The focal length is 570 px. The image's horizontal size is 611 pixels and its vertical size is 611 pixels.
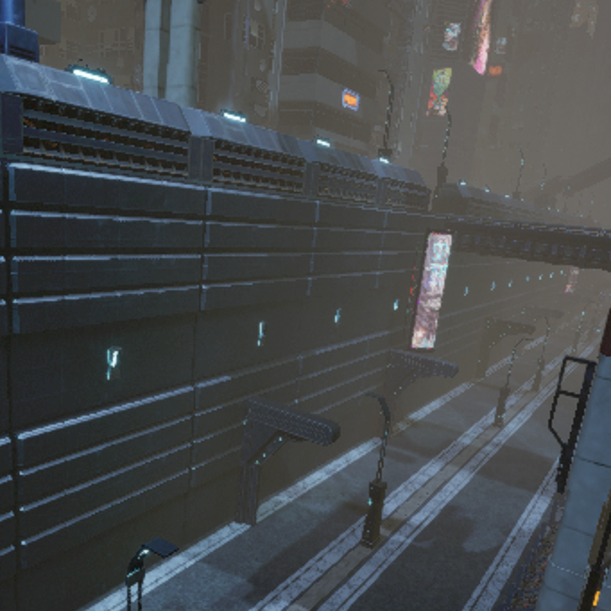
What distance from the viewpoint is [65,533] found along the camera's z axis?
46.9 ft

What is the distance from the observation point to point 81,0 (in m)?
39.5

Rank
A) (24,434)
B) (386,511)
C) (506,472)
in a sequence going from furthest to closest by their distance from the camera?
(506,472) → (386,511) → (24,434)

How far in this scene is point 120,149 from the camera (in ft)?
48.1

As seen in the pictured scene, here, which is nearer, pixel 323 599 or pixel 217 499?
pixel 323 599

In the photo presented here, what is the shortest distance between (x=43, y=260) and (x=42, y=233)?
58cm

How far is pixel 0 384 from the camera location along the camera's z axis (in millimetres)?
12520

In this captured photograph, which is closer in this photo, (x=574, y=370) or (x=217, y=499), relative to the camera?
(x=217, y=499)

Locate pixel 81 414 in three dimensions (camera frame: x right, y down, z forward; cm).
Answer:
(-582, 289, 1448)

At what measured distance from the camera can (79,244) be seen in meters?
13.5

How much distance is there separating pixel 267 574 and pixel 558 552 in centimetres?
895

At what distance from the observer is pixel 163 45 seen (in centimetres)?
1991

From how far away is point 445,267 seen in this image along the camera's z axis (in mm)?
35120

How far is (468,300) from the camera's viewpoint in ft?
135

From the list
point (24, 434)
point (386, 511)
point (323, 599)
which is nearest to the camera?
point (24, 434)

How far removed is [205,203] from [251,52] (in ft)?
67.0

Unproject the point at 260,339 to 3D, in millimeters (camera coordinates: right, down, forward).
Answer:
(-1635, 1335, 20650)

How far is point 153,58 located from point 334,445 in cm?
1786

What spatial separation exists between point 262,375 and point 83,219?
30.5ft

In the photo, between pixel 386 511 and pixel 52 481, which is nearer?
pixel 52 481

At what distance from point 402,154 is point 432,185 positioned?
6.99m

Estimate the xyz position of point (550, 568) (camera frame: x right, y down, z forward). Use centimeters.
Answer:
(620, 670, 1399)

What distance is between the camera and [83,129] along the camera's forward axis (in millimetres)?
14011
